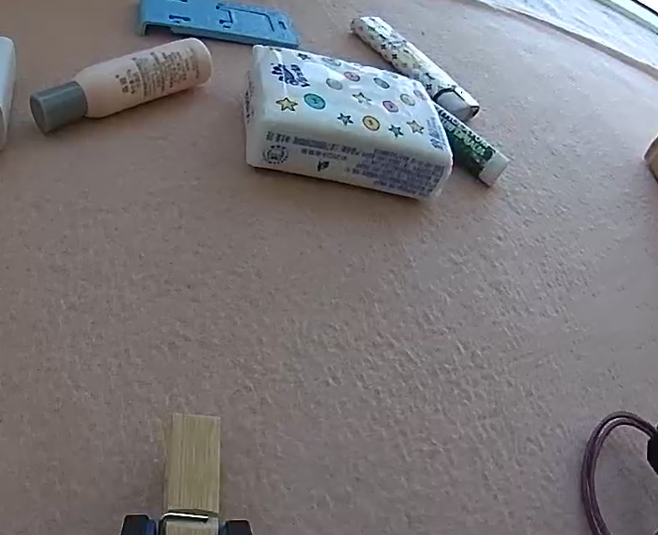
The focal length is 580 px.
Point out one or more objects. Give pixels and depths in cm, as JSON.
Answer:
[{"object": "tissue pack", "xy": [346, 123], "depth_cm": 19.8}, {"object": "small lotion bottle", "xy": [127, 83], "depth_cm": 19.5}, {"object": "blue holder", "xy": [216, 18], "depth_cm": 26.1}, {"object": "wooden clothespin", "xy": [190, 483], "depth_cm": 11.1}]

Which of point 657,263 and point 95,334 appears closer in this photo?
point 95,334

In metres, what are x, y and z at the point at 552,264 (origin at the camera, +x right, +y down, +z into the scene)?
(0.098, -0.005, 0.240)

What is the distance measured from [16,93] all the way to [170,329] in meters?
0.124

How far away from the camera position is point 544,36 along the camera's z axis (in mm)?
441

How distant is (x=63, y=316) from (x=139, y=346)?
0.024 metres

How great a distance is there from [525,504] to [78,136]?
0.195 meters

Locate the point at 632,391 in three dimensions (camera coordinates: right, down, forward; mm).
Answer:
(131, 44, 216)

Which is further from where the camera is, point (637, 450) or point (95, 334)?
point (637, 450)

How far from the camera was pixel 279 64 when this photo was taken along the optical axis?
0.208m

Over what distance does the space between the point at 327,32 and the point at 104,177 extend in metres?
0.170

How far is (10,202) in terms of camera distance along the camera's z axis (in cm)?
16.4

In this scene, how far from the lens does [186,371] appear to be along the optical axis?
14.9cm

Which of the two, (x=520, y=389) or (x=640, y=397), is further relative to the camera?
(x=640, y=397)

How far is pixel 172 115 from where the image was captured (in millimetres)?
213

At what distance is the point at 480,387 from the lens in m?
0.183

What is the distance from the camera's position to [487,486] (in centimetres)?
16.2

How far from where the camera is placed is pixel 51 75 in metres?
0.210
